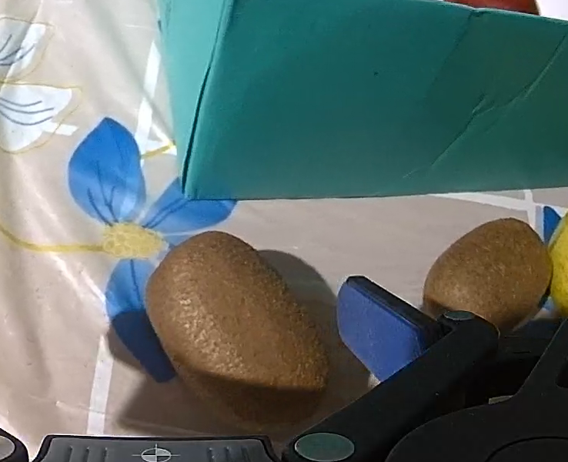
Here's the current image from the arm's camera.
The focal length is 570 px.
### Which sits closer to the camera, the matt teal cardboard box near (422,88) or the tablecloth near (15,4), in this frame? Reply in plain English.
The matt teal cardboard box is closer to the camera.

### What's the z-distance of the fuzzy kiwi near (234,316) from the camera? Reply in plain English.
The fuzzy kiwi near (234,316) sits about 17.2 cm away.

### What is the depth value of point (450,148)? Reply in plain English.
Around 23.2 cm.

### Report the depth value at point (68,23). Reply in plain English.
Depth: 26.0 cm.

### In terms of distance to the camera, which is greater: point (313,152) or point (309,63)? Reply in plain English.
Point (313,152) sits farther back.

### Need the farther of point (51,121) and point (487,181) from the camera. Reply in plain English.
Point (487,181) is deeper.

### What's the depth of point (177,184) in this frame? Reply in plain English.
23.2 cm from the camera.

